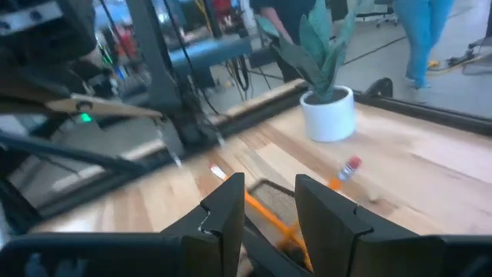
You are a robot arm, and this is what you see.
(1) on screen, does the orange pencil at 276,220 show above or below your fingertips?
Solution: The orange pencil at 276,220 appears below the fingertips in the picture.
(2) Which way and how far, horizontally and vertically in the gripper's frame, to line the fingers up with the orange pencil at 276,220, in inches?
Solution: Aligning the claw with the orange pencil at 276,220 in gripper coordinates takes 0.6 inches to the right and 3.4 inches down.
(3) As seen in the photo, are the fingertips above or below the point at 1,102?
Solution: The fingertips appear below the point at 1,102 in the photo.
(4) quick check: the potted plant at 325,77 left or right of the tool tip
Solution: Relative to the gripper, the potted plant at 325,77 is on the right.
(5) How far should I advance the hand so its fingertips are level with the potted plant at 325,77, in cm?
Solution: Ignoring sideways offset, the potted plant at 325,77 is ahead of the fingertips along the approach axis by 33.3 centimeters.
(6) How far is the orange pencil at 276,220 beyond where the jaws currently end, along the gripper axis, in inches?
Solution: The fingertips would draw level with the orange pencil at 276,220 after a forward move of 3.3 inches.
